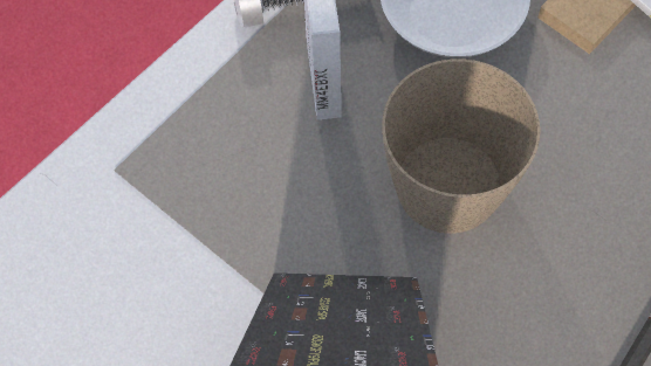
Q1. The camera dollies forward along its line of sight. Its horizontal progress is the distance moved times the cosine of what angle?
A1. 63°.

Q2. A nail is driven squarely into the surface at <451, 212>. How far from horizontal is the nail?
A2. 8°.

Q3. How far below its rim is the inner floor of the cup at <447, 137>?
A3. 6 centimeters.

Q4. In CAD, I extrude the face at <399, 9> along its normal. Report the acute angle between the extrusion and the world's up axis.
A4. 41°.

